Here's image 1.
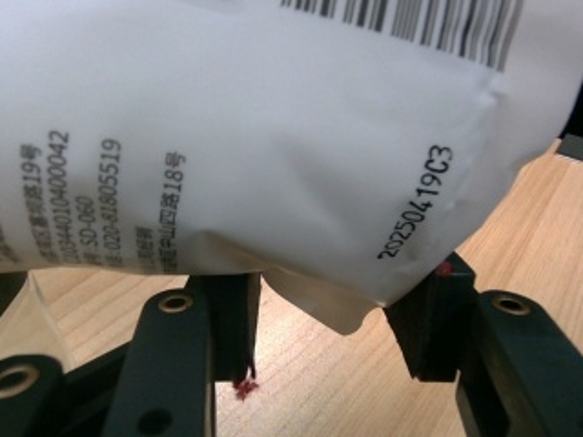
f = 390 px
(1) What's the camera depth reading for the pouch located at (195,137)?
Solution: about 52 mm
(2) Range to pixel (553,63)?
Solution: about 55 mm
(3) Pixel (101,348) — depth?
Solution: about 162 mm
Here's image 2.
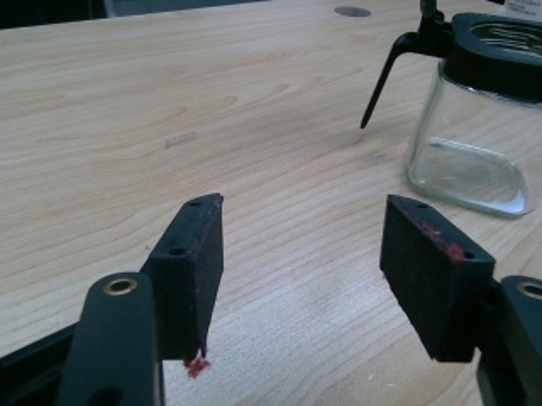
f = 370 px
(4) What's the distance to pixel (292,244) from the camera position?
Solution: about 180 mm
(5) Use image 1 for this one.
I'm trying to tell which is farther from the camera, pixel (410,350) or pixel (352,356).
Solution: pixel (352,356)
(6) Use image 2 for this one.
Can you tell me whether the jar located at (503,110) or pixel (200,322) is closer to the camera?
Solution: pixel (200,322)
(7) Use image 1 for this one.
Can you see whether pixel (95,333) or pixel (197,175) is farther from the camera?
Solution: pixel (95,333)
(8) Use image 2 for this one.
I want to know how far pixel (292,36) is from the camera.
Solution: about 402 mm
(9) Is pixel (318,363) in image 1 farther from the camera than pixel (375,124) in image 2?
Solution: no
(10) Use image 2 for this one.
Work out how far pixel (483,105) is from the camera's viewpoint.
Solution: about 170 mm
